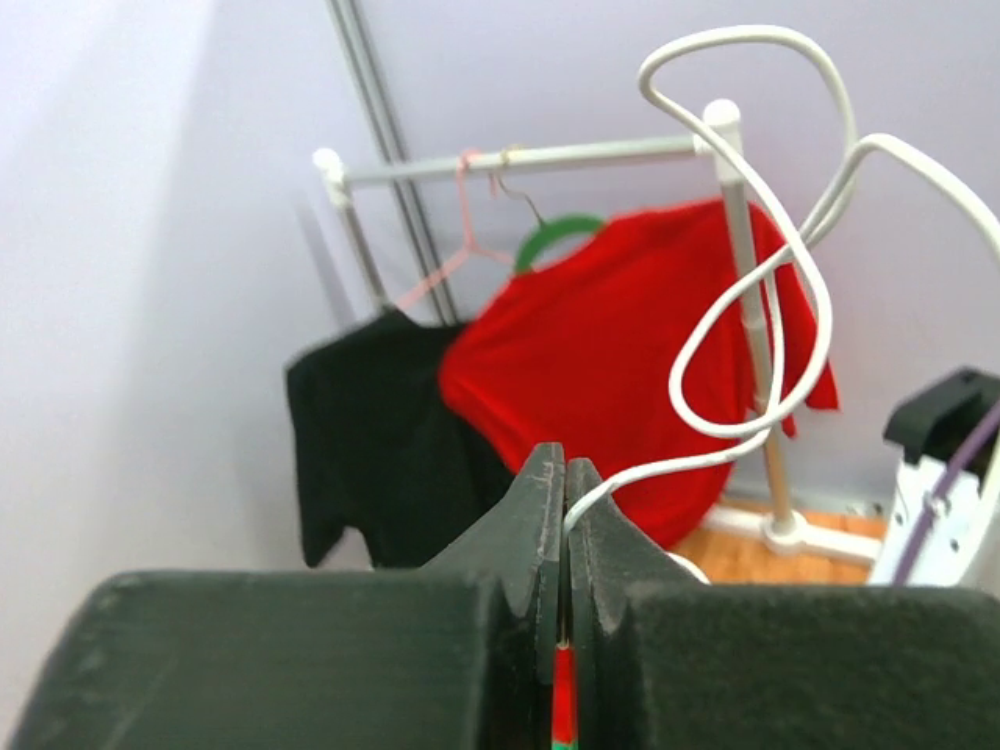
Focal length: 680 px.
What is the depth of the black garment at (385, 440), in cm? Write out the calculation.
True span ≈ 21.0 cm
Edges: (296, 449), (475, 432)
Span in pixels = √((475 − 296)² + (449 − 432)²) = 180 px
Depth = focal length × true span ÷ span in pixels = 680 × 21.0 ÷ 180 = 79.3 cm
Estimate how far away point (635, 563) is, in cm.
8.5
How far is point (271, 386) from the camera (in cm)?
82.2
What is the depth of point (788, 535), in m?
0.861
